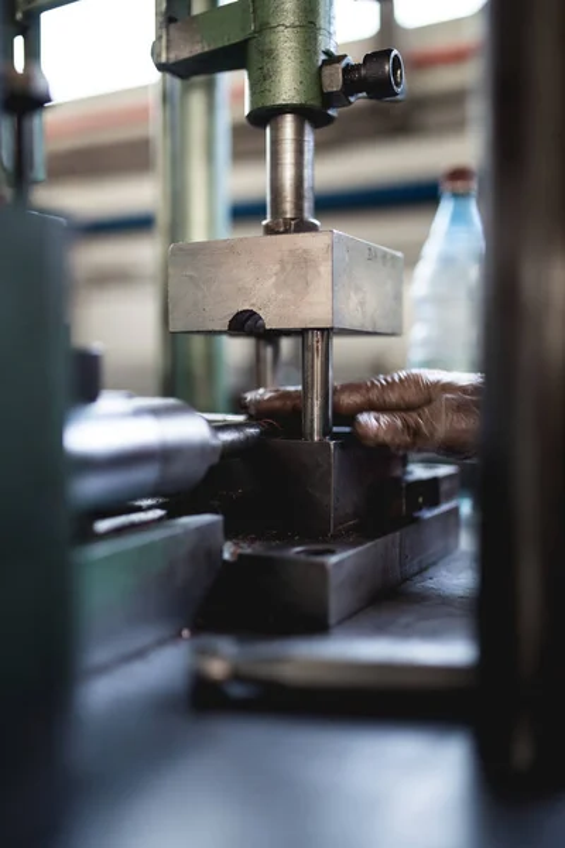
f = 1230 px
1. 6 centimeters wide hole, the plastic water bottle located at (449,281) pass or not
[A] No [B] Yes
[A]
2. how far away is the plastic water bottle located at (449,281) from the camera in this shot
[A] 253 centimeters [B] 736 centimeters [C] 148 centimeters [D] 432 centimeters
[C]
